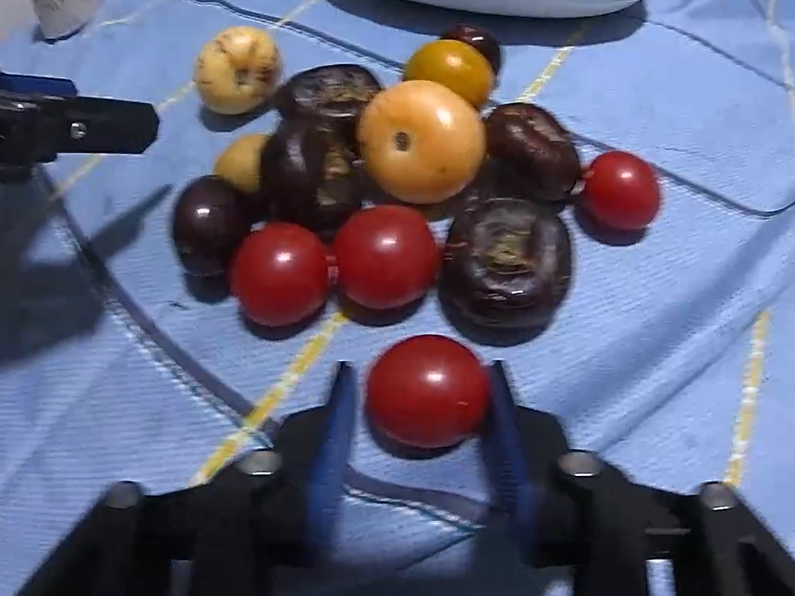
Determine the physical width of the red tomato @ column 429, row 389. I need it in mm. about 30 mm
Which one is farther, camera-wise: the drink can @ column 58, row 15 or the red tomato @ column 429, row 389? the drink can
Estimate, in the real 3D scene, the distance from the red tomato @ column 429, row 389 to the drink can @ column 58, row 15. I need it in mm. about 411 mm
